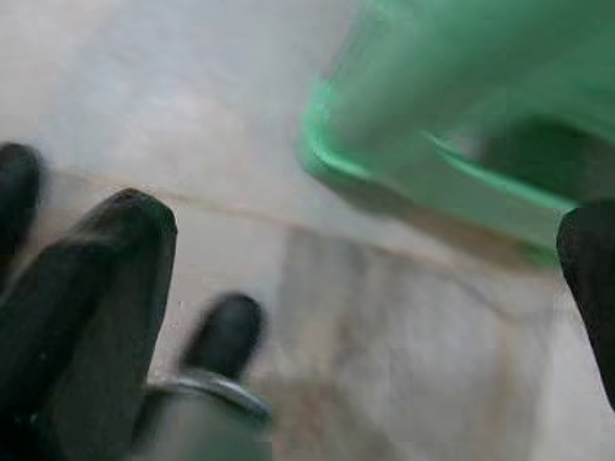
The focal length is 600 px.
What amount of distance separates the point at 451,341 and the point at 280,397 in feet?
0.658

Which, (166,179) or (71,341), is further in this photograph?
(166,179)

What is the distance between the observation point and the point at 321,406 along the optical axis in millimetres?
673

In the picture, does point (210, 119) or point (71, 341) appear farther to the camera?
point (210, 119)

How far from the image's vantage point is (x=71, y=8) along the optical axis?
25.08 inches

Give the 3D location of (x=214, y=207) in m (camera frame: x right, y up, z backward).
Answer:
(-0.102, 0.026, -0.654)

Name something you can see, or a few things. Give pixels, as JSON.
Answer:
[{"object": "green stool", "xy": [582, 22]}]

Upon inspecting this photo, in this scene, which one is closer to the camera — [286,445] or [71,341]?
[71,341]

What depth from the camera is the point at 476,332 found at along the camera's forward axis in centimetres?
67.8

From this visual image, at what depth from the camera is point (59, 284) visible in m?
0.069

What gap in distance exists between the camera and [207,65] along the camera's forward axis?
646 millimetres

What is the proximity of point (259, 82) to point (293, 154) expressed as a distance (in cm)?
8.8

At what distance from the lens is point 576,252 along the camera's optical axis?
0.097 metres

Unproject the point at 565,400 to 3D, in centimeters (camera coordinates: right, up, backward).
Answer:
(29.6, -19.3, -68.9)

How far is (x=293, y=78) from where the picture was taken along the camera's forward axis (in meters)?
0.650

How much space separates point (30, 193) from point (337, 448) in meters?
0.432

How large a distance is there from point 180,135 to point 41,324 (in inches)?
23.88

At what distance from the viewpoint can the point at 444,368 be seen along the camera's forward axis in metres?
0.678
